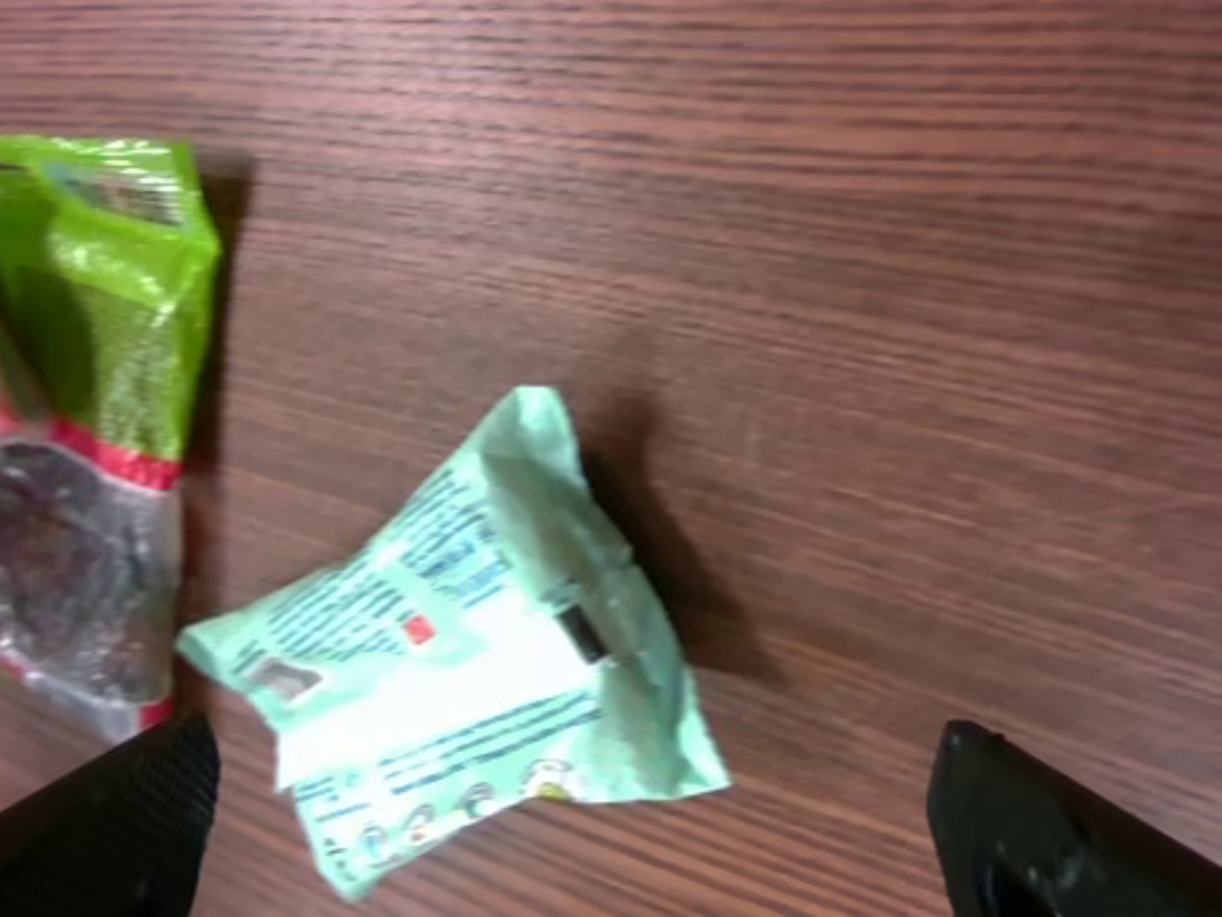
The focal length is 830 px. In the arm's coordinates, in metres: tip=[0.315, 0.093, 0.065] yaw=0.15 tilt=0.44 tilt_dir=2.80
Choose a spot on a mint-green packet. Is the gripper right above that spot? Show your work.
Mint-green packet: pixel (459, 671)
Where the gripper would land: (724, 552)
Error right in the image ~ -0.046 m
Error up in the image ~ -0.021 m
Image right, in the arm's axes = (cos(yaw), sin(yaw)) = (cos(0.15), sin(0.15)) = (0.989, 0.149)
Image up, in the arm's axes = (-sin(yaw), cos(yaw)) = (-0.149, 0.989)
Move = error right * image right + error up * image up = -0.046 * (0.989, 0.149) + (-0.021) * (-0.149, 0.989) = (-0.042, -0.028) m
New position = tip + move = (0.315, 0.093) + (-0.042, -0.028) = (0.273, 0.065) m
Length of the move = sqrt((-0.042)**2 + (-0.028)**2) = 0.050 m
Lined up (within 0.02 m)? 0.050 >= 0.02, so no
